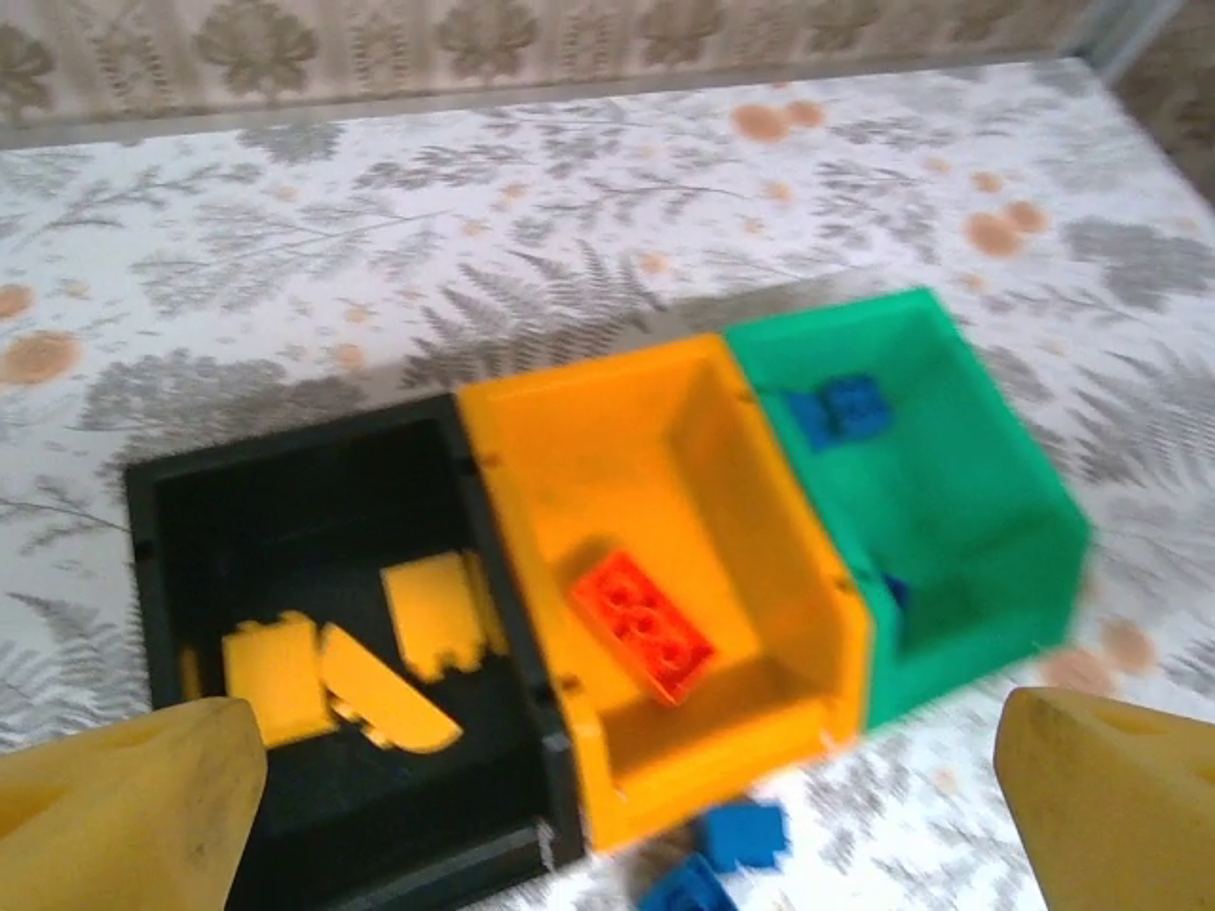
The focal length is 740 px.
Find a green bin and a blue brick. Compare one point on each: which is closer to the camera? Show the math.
Green bin: at (952, 503), depth: about 37.9 cm
Blue brick: at (741, 834), depth: about 28.2 cm
Depths: 28.2 < 37.9
Closer to the camera: blue brick
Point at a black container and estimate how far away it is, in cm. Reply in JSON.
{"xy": [255, 530], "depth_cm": 31.6}
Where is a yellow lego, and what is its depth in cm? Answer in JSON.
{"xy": [272, 669], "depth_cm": 27.6}
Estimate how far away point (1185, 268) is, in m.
0.54
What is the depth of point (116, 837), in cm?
6.9
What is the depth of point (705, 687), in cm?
33.3
